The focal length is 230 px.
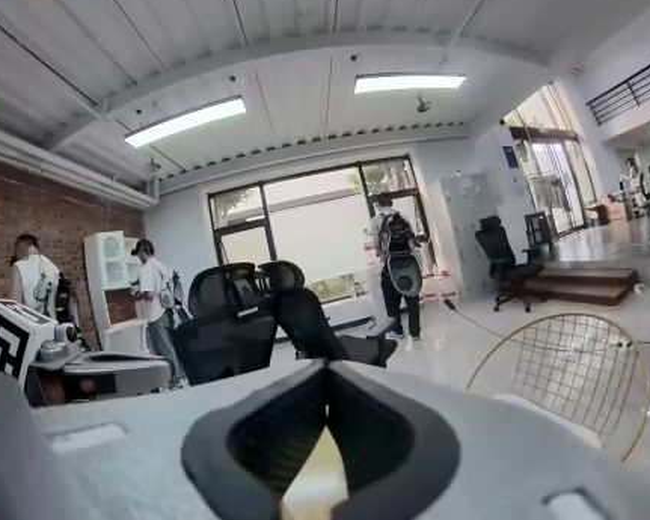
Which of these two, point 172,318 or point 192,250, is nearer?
point 172,318

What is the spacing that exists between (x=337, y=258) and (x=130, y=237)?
3.39m

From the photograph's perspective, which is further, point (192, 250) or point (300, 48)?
point (192, 250)

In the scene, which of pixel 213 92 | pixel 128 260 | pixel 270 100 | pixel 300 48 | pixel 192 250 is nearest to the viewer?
pixel 300 48

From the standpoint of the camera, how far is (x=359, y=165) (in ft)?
12.26

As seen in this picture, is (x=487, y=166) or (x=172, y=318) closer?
(x=172, y=318)

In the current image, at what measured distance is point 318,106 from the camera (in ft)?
8.27

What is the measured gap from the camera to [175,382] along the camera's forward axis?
2218mm

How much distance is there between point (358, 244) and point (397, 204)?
40.77 inches

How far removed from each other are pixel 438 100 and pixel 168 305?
14.755ft

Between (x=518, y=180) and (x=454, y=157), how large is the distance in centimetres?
147.7

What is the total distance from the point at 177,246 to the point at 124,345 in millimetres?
2127

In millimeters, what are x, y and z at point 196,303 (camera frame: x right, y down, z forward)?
(-468, 163, 762)

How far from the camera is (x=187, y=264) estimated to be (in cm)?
336.8

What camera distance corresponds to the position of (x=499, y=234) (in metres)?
2.61

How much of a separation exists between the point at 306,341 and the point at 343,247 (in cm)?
266.3

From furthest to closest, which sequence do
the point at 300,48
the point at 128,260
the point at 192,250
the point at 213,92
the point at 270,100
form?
the point at 192,250 → the point at 128,260 → the point at 270,100 → the point at 213,92 → the point at 300,48

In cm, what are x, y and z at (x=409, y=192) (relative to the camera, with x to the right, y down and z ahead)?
(150.7, -120.0, 381.9)

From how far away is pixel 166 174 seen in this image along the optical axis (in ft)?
10.23

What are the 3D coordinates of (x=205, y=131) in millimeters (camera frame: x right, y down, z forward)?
(-1511, -1619, 2443)

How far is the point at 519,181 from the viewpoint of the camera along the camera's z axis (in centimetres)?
357.4

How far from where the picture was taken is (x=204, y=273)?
778 millimetres

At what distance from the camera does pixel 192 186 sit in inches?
132.33
